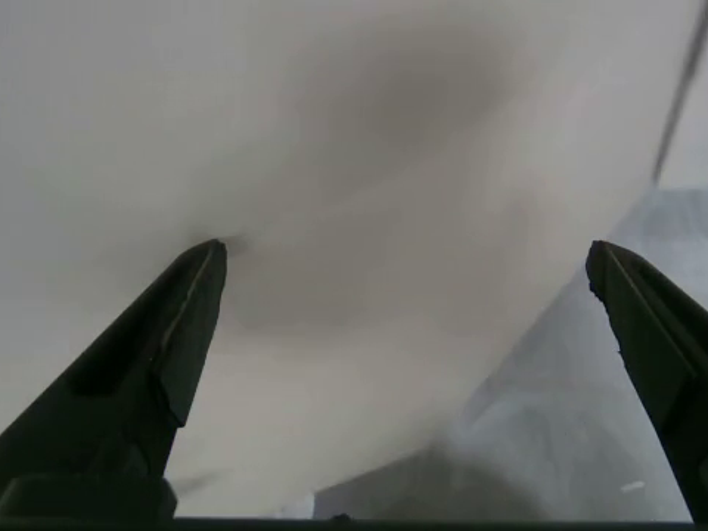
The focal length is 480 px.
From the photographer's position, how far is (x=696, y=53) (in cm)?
32.3

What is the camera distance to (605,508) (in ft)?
1.79

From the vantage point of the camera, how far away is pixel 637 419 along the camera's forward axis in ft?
1.86

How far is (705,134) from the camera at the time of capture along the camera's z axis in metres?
0.42

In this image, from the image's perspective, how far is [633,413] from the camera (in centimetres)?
57.0
